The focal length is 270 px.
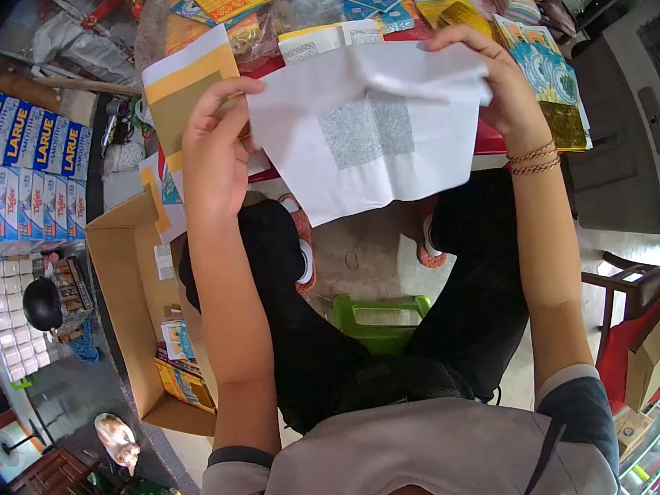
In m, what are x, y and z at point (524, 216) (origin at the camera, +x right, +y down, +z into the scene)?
(0.206, -0.034, 0.229)

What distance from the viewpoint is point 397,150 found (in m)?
0.217

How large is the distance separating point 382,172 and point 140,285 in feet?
3.179

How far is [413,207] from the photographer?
2.426 ft

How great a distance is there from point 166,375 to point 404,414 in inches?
36.30

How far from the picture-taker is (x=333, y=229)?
0.769 metres

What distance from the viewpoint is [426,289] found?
2.520 feet

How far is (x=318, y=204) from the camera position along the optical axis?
26.8 centimetres

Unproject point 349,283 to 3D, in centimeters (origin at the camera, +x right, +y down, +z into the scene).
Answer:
(5.8, 10.6, 78.3)

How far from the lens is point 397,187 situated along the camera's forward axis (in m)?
0.254

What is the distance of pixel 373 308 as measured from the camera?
2.592 ft

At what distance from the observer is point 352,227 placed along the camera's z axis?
0.762 m

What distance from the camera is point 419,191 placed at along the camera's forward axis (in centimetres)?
25.7

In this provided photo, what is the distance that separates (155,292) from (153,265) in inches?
4.26

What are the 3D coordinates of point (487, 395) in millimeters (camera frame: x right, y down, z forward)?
(281, 270, 369)
